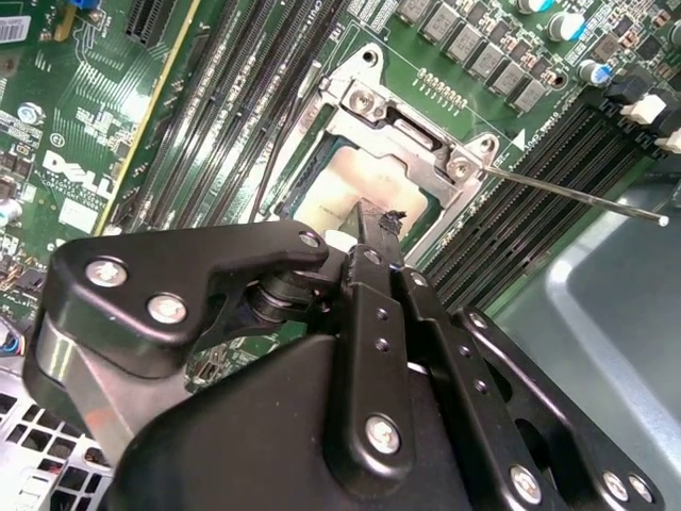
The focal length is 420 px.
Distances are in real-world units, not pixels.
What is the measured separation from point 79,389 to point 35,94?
0.132 m

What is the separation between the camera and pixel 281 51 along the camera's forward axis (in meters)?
0.143

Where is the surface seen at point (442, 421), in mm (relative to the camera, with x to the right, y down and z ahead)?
(20, 32, 81)

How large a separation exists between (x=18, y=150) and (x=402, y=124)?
145mm

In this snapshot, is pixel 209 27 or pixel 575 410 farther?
pixel 209 27

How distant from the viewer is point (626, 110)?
0.145 meters

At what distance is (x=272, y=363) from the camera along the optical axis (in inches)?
2.91

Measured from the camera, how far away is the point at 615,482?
8.1 cm

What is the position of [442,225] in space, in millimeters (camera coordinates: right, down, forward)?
(44, -12, 178)

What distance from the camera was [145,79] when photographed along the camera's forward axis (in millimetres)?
147

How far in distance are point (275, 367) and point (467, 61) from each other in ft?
0.413

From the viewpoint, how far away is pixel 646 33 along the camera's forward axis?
0.144m

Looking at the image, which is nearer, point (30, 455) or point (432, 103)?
point (432, 103)

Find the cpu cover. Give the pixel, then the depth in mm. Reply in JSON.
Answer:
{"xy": [420, 139], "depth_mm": 155}

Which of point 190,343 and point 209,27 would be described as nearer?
point 190,343

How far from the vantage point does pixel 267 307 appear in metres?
0.105

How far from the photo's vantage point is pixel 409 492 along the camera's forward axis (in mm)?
62

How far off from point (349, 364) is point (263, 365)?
15 mm
